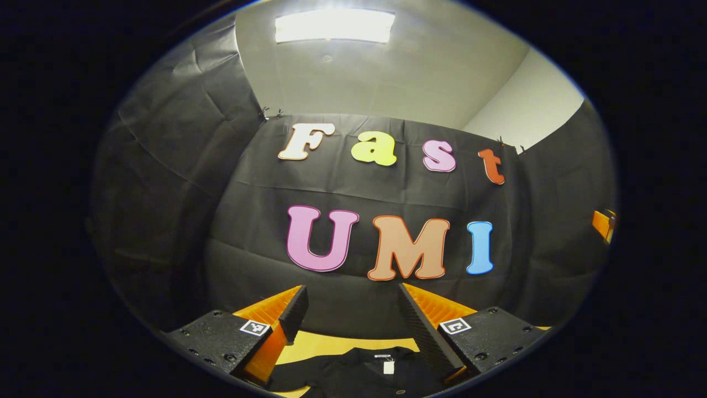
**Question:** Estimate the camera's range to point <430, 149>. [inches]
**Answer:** Maybe 34.6 inches.

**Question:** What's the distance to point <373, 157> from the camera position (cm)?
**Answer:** That's 83.7 centimeters.

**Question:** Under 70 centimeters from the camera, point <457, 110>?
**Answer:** no

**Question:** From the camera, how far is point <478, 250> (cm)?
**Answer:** Looks like 60.3 centimeters.

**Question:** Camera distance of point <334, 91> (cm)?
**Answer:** It's 172.4 centimeters away.

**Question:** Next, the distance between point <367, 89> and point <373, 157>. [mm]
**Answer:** They're about 1491 millimeters apart.

